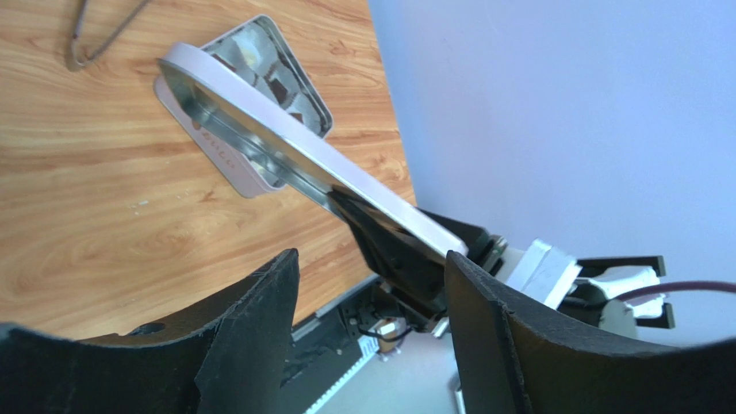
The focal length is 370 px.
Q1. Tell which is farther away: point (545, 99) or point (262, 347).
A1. That's point (545, 99).

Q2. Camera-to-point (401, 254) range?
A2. Estimated at 0.256 m.

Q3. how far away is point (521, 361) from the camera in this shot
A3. I'd say 0.072 m.

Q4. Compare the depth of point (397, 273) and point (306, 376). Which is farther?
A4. Point (306, 376), it's more distant.

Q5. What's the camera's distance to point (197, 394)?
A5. Its depth is about 0.063 m.

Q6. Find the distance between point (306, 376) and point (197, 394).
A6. Just about 0.515 m.

